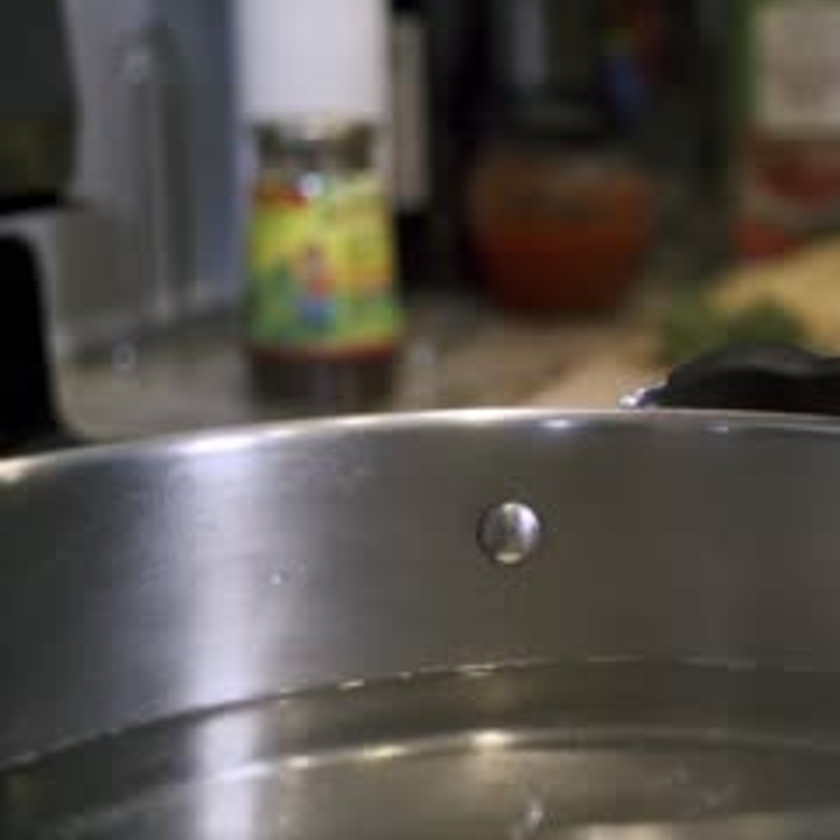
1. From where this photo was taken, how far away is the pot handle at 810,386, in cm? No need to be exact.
124 cm
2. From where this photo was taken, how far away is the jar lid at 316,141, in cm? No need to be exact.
168 cm
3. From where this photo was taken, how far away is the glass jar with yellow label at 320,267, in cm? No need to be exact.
167 cm
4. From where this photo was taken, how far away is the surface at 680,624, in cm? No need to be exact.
124 cm
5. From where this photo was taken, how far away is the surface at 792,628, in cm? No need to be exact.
123 cm
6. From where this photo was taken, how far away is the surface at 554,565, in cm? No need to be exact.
123 cm
